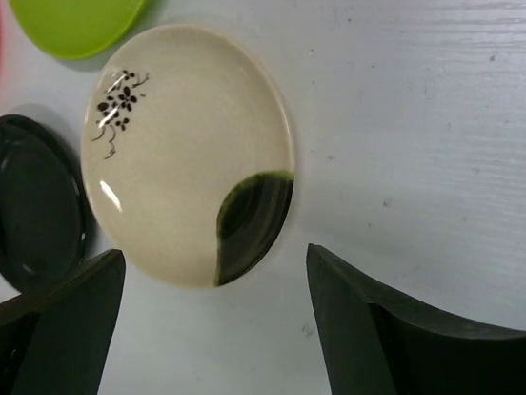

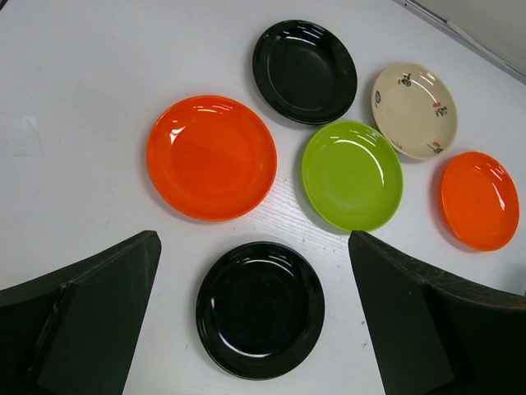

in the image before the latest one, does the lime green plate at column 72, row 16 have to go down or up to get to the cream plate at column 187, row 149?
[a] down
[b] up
a
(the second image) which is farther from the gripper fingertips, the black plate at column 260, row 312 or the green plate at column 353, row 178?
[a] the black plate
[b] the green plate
b
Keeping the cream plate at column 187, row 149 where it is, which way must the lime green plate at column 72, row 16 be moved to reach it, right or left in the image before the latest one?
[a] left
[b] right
b
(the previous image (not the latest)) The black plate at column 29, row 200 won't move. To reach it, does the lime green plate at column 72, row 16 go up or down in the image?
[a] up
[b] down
b
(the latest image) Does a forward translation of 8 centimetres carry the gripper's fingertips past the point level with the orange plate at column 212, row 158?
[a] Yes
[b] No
b
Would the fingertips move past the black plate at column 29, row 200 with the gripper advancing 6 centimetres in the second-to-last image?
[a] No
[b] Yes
a
